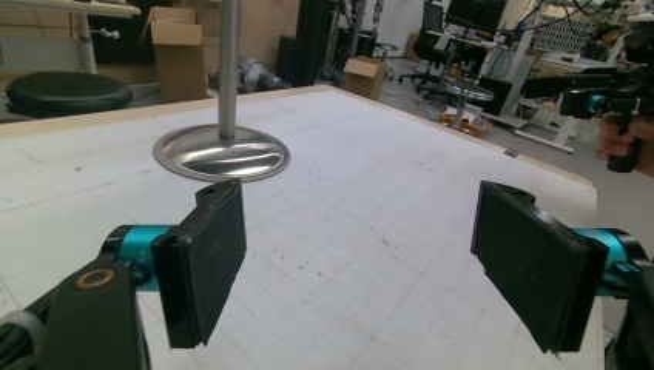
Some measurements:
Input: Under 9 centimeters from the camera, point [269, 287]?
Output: No
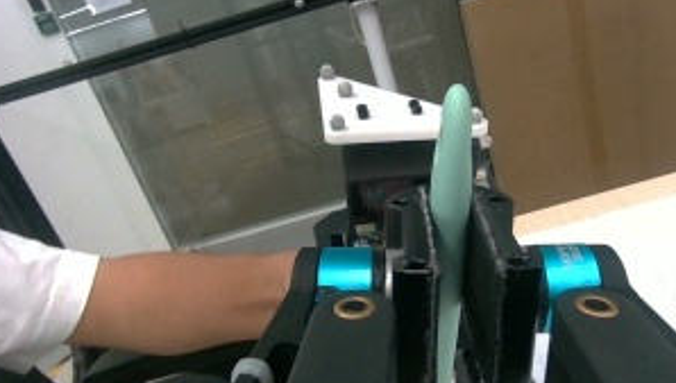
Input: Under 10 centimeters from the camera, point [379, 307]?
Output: Yes
